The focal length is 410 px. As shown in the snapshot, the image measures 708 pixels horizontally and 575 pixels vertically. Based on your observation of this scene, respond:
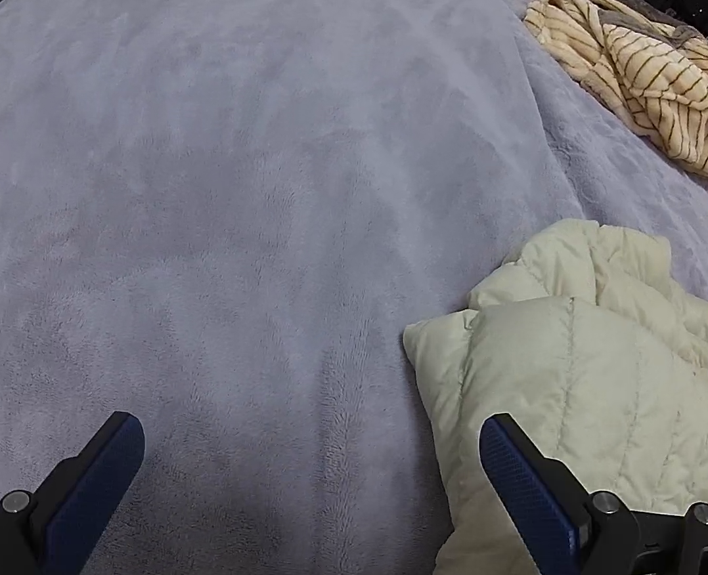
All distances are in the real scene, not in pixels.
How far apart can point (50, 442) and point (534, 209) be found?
0.293m

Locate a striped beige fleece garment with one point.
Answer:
(663, 93)

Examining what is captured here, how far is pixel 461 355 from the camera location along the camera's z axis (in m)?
0.161

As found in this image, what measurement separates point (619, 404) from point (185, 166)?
0.240 meters

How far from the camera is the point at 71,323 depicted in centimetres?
15.0

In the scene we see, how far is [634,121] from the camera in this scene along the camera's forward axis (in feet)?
1.286

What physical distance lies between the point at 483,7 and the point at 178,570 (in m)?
0.550

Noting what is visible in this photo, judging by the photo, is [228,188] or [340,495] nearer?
[340,495]

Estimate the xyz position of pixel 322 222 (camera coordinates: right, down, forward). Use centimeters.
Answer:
(-1.5, -3.2, 20.0)

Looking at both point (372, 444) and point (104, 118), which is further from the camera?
point (104, 118)

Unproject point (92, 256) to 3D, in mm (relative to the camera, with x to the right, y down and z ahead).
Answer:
(-125, -16, 166)

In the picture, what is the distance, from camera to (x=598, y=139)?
32.9 centimetres

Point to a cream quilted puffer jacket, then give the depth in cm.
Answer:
[602, 396], 14.3 cm

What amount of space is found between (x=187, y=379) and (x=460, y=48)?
344 millimetres

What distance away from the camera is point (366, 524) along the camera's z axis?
146mm

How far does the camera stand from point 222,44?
0.797 ft

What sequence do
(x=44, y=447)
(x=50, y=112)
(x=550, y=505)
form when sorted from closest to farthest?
(x=550, y=505) < (x=44, y=447) < (x=50, y=112)

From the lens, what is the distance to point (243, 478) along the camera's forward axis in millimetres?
143

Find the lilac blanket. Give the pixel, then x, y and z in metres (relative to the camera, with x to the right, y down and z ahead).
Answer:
[209, 146], at (-0.078, -0.078, 0.203)

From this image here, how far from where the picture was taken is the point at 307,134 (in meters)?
0.221
